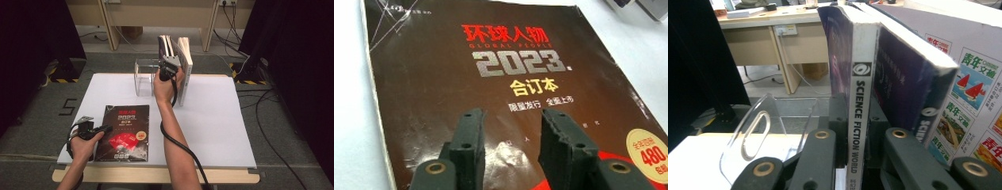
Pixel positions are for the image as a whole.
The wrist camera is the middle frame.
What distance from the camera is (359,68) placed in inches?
5.55

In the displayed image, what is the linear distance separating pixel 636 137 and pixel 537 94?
8.9 centimetres

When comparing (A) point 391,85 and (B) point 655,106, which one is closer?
(A) point 391,85

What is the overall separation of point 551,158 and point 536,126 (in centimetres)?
7.3

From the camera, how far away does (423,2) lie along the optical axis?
187 millimetres

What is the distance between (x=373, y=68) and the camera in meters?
0.14

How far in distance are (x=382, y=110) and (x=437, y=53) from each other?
0.06 m

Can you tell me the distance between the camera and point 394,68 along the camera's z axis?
145 millimetres

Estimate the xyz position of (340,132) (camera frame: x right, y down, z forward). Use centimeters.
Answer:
(-8.0, 1.9, 11.7)

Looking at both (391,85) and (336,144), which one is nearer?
(336,144)

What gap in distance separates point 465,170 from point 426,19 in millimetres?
137

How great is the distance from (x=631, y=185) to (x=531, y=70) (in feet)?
0.45

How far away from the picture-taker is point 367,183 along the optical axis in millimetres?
109

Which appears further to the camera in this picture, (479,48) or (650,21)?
(650,21)

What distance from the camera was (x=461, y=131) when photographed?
0.08m

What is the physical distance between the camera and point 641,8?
0.37 meters

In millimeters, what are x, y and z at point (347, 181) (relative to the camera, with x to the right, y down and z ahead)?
(-70, 39, 107)

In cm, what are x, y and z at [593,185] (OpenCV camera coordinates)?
(2.7, 2.6, 7.1)

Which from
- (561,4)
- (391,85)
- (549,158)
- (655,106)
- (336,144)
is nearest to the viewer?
(549,158)

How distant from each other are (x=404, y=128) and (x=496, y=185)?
5.7cm

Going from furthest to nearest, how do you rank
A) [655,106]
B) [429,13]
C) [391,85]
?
[655,106]
[429,13]
[391,85]

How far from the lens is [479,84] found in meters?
0.17

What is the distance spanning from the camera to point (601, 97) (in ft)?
0.68
